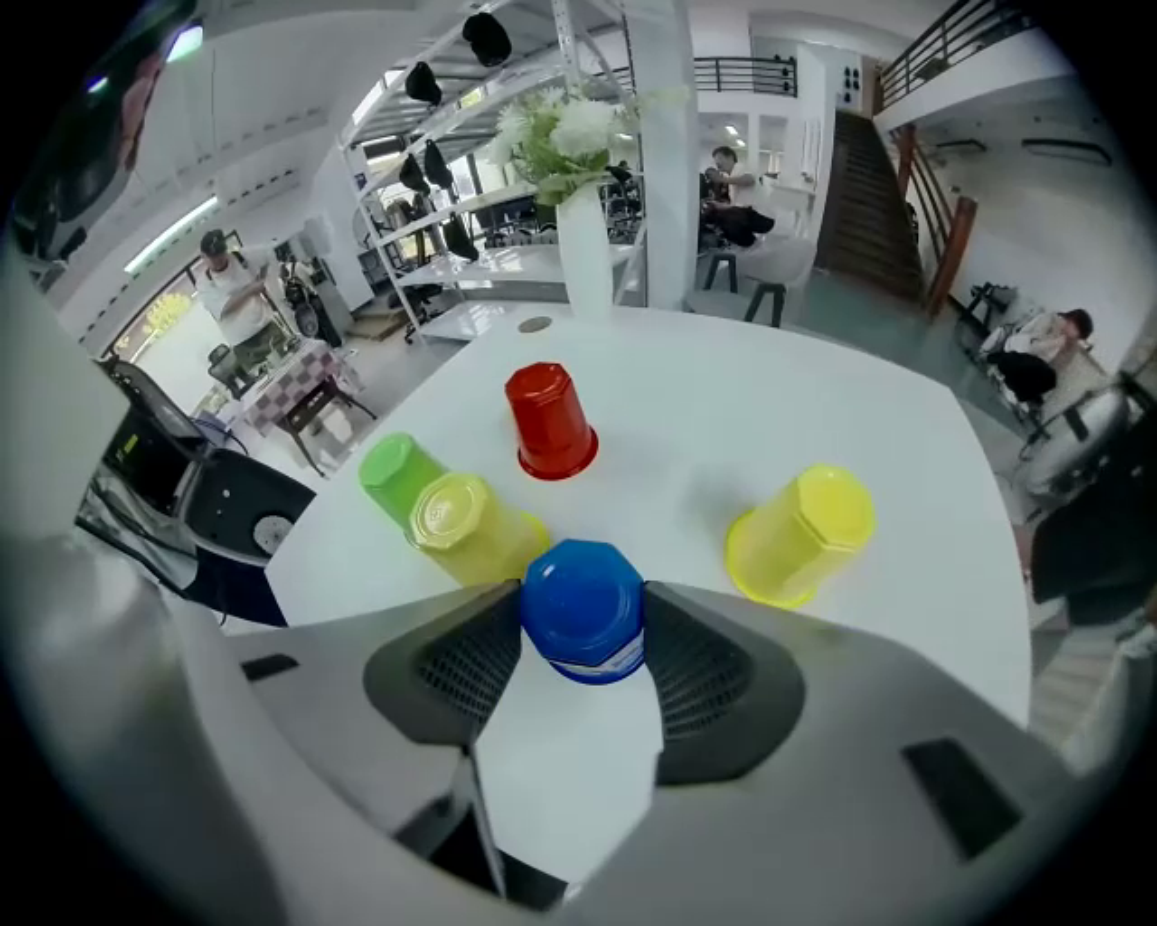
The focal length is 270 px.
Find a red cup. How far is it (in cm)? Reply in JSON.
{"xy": [555, 438], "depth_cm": 20.6}
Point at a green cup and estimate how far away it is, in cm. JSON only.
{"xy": [395, 471], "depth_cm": 15.3}
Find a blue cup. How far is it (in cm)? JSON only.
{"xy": [581, 590], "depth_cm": 10.1}
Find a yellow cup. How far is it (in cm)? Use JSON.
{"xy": [483, 541], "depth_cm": 13.3}
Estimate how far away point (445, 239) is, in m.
1.143
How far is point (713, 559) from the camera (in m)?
0.171
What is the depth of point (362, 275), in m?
3.424
